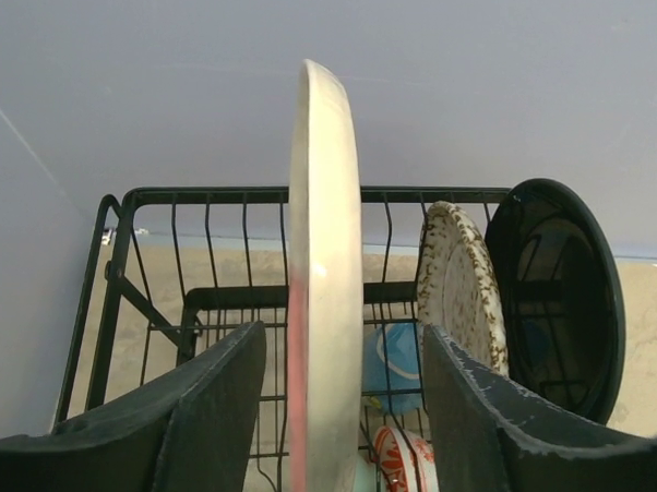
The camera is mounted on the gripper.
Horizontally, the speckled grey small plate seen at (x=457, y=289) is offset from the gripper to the right.
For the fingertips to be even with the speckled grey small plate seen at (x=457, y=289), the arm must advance 0.077 m.
